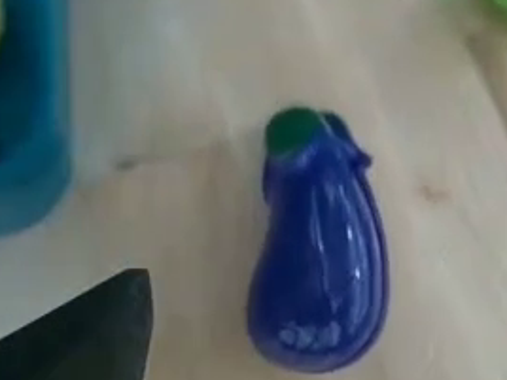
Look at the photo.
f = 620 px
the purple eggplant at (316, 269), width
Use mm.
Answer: Looks like 30 millimeters.
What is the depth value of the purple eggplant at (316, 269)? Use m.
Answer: That's 0.149 meters.
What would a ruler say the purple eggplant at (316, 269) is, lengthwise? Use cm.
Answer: Roughly 7.0 centimeters at its longest.
